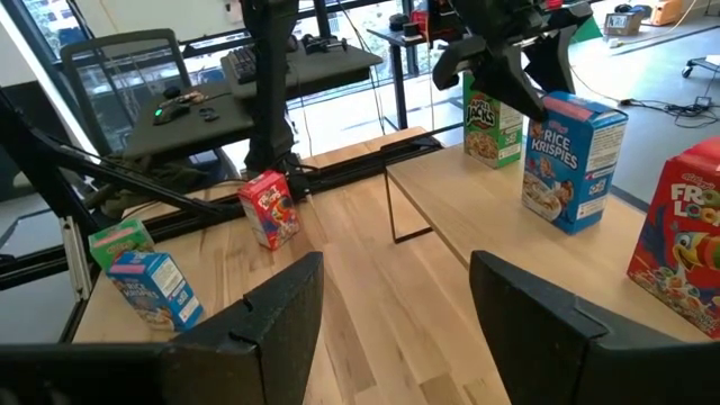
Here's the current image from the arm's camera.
1. Which would the camera see as farther away: the blue cereal box at x=576, y=140 or the green box at x=120, y=237?
the green box
2. How far does the blue cereal box at x=576, y=140 extend at its longest? Write numbers in words.
thirteen centimetres
